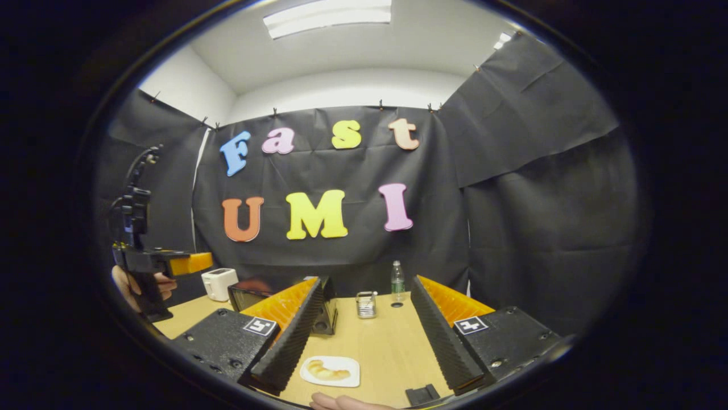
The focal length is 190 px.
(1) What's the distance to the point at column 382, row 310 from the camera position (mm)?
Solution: Somewhere near 646 mm.
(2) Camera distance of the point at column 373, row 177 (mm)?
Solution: Somewhere near 1073 mm.
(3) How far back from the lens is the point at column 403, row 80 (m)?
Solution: 1.362 m.
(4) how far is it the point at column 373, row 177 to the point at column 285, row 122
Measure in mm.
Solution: It comes to 821 mm.
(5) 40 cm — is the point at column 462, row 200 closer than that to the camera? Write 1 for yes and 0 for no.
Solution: 0
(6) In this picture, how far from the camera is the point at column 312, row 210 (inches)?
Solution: Somewhere near 40.6 in.
